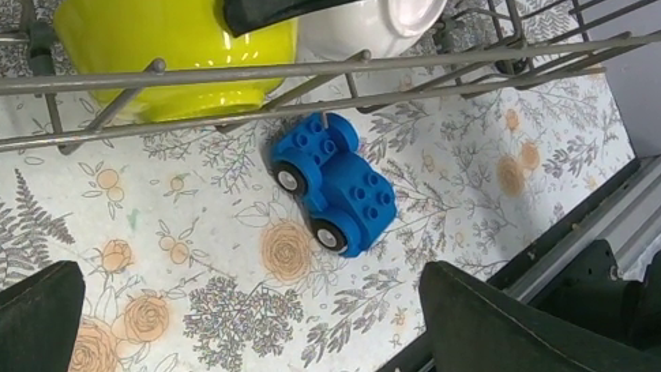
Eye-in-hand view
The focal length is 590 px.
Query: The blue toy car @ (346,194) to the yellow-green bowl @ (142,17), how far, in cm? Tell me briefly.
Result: Somewhere around 20 cm.
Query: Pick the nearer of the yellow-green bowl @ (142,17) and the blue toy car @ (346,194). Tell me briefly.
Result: Looks like the yellow-green bowl.
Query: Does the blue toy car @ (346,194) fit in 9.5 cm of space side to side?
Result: Yes
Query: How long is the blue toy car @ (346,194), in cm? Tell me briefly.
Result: It measures roughly 9 cm.
